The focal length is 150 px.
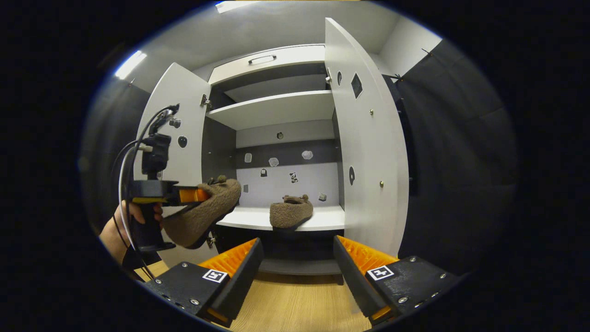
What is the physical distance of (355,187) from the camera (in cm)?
26.0

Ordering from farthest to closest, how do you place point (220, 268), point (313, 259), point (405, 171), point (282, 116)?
1. point (282, 116)
2. point (313, 259)
3. point (405, 171)
4. point (220, 268)

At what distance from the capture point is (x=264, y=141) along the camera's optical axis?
2.278ft

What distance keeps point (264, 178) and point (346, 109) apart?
529 millimetres

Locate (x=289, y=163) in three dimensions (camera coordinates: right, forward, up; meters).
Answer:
(-0.030, 0.674, 0.033)

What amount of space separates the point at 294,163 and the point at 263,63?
0.516 m

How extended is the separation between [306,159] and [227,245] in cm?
56.3

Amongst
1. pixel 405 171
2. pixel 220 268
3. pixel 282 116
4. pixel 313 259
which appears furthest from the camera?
pixel 282 116

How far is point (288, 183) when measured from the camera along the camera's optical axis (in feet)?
2.204

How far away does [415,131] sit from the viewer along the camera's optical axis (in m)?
0.638

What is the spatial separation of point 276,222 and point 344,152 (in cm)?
25.4

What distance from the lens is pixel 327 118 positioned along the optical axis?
25.43 inches

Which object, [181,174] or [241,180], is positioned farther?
[241,180]

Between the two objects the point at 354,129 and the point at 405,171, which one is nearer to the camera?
the point at 405,171

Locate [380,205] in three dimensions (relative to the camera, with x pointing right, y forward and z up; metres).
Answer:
(0.100, 0.149, -0.049)

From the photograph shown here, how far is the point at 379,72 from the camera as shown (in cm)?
11.3

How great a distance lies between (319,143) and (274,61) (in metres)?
0.454

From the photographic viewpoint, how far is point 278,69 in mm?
432

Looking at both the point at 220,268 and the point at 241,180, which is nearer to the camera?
the point at 220,268

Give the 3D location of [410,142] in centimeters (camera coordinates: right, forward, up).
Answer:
(68.4, 66.0, 18.5)

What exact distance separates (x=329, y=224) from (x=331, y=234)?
0.285m

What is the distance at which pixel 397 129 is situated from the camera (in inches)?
4.39

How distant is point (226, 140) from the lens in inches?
24.22
